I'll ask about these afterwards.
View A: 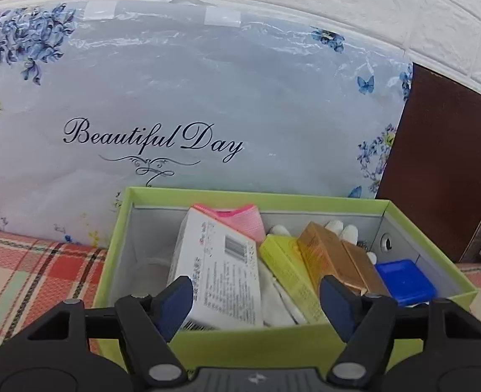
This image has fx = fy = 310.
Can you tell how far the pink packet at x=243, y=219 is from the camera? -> Approx. 0.284 meters
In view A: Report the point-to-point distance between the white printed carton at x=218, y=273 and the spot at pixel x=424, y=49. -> Approx. 0.302 meters
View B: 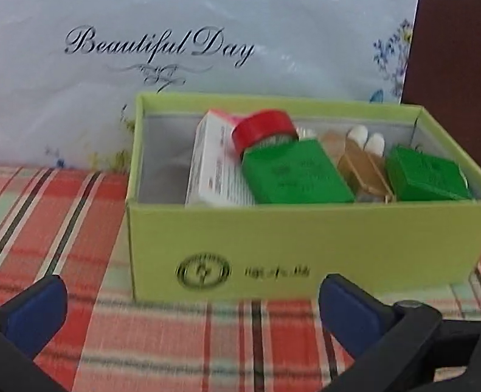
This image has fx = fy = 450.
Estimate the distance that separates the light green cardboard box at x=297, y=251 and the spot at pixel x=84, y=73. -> Approx. 0.257 meters
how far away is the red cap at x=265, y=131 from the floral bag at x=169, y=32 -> Approx. 0.137 meters
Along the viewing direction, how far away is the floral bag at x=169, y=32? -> Approx. 0.381 meters
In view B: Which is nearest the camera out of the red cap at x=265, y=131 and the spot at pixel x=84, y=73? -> The red cap at x=265, y=131
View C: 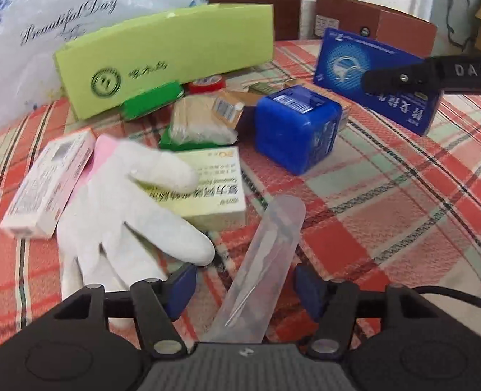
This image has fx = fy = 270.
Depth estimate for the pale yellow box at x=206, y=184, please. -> Approx. 0.184 meters
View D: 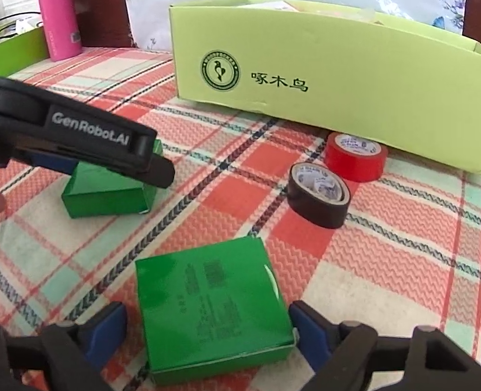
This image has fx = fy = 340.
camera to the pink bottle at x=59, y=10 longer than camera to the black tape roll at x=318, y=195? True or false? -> True
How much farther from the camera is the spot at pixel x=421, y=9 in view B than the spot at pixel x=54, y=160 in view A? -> 0.107 meters
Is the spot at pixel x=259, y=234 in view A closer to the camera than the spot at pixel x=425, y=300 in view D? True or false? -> False
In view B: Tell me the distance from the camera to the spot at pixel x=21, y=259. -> Approx. 0.321 meters
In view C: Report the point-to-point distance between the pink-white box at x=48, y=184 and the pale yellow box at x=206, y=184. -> Approx. 0.136 meters
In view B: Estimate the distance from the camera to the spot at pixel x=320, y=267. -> Approx. 0.311 meters
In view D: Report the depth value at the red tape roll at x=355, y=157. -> Approx. 0.232 meters
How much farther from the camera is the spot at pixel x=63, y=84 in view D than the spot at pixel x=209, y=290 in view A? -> 0.220 meters
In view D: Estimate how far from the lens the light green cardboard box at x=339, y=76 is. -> Approx. 0.233 meters
